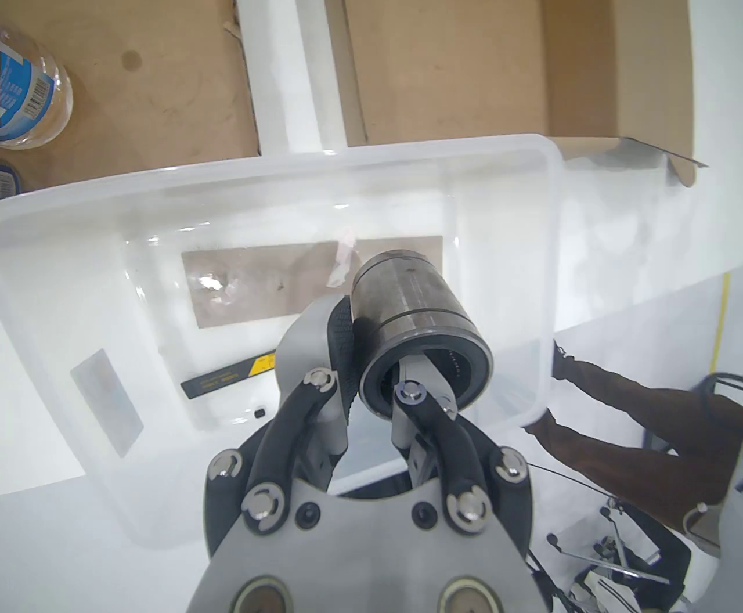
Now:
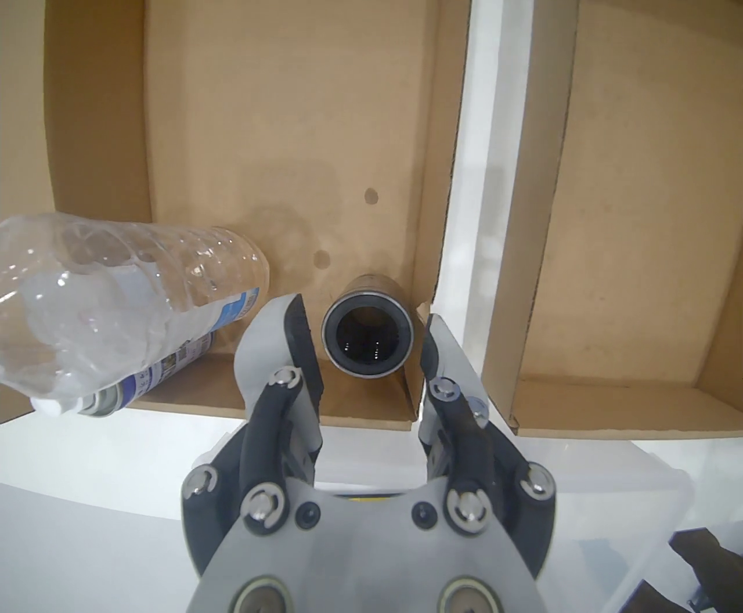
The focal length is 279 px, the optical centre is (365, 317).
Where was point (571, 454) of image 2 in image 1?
[466, 247]
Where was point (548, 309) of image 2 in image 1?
[391, 83]
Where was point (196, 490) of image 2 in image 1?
on the gripper
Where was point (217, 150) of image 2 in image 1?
out of view
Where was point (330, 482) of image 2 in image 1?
[231, 352]
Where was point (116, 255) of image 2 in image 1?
out of view
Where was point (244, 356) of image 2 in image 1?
moved
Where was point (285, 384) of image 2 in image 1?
on the gripper
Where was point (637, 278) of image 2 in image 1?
[461, 45]
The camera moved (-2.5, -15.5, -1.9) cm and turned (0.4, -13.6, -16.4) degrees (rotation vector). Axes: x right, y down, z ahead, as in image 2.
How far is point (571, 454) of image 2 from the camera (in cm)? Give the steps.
Match in image 1: (466, 247)
Lens distortion: too large to triangulate
Depth by eye ~ 25.2 cm
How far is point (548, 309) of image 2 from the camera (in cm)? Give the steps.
Match in image 1: (391, 83)
Lens distortion: too large to triangulate
Depth by eye ~ 21.4 cm
